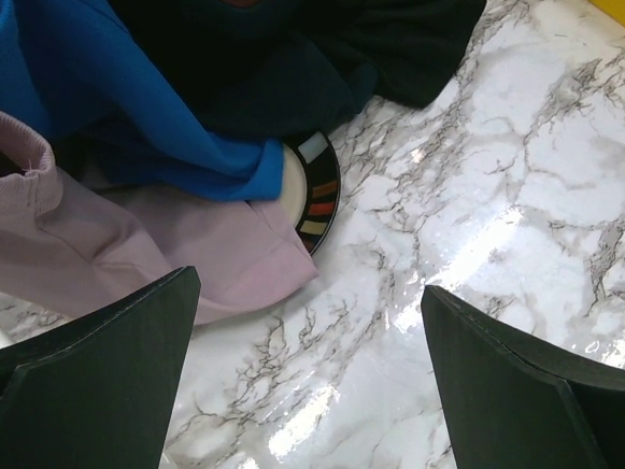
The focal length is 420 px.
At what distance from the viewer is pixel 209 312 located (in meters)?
0.319

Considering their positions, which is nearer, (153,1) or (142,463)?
(142,463)

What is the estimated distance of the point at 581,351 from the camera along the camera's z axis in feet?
1.005

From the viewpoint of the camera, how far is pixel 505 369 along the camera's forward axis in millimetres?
79

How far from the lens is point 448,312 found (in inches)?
4.49

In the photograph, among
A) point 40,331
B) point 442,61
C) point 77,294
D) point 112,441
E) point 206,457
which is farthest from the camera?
point 442,61

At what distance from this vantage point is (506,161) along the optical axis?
0.388m

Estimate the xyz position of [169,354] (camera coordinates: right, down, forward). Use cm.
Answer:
(-4.4, 3.7, 12.8)

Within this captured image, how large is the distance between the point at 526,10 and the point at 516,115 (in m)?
0.154

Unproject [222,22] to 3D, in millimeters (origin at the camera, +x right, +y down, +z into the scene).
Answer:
(-64, -149, 299)

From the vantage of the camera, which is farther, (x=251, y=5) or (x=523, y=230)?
(x=523, y=230)

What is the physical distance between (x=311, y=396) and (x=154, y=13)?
0.982 ft

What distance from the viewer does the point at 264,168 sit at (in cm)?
38.5

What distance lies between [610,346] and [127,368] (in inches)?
13.36

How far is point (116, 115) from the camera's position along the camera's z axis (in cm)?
34.7

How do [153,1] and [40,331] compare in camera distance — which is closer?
[153,1]

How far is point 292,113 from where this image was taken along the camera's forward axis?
0.387 metres

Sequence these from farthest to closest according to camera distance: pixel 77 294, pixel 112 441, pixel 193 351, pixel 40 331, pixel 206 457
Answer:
pixel 40 331 > pixel 193 351 > pixel 206 457 > pixel 77 294 > pixel 112 441

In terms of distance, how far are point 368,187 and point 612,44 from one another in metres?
0.301

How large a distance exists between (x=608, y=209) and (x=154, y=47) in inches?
15.30

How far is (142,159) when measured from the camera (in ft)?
1.255

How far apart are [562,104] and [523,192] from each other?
0.111 meters

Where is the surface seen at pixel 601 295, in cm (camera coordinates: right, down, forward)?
(22.7, 4.8, 32.1)
